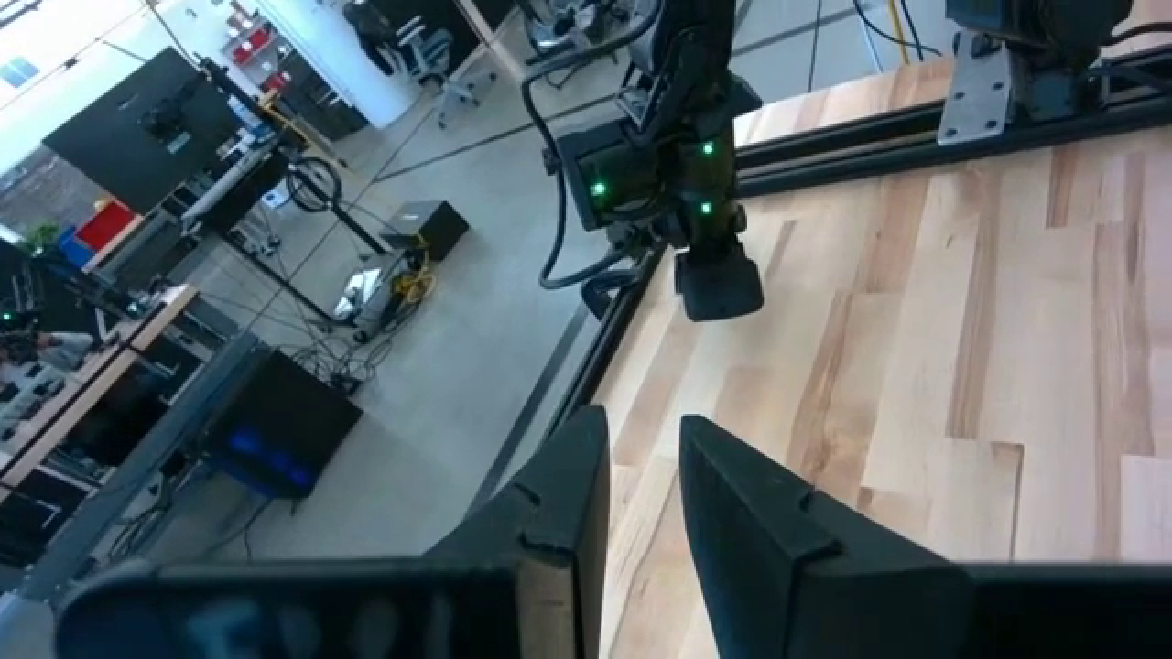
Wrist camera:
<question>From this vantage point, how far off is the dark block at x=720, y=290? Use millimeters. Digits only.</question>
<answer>474</answer>
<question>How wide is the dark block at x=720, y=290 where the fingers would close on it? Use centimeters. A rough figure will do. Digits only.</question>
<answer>6</answer>
